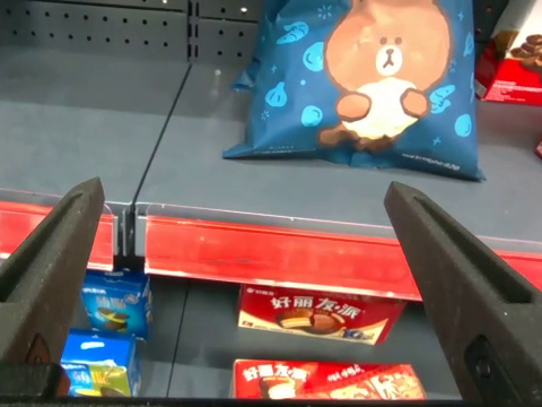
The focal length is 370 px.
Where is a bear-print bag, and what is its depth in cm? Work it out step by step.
Pixel: (364, 97)
Opposite edges: (256, 71), (473, 90)
Apparent span = sqrt((473 - 256)**2 + (90 - 71)**2) = 218 px
Physical span ~ 16.6 cm
Depth = focal length * physical span / apparent span = 370 * 16.6 / 218 = 28.2 cm
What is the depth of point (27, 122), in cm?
34.1
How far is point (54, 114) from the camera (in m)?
0.357
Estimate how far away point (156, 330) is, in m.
0.652
